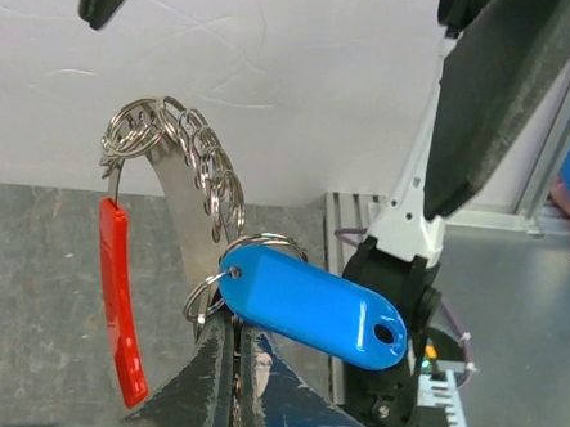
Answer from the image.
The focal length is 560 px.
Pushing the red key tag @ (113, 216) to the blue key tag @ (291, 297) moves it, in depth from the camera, closer
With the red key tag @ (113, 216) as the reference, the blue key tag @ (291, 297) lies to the right in the picture.
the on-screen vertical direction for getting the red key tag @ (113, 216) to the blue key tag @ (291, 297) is down
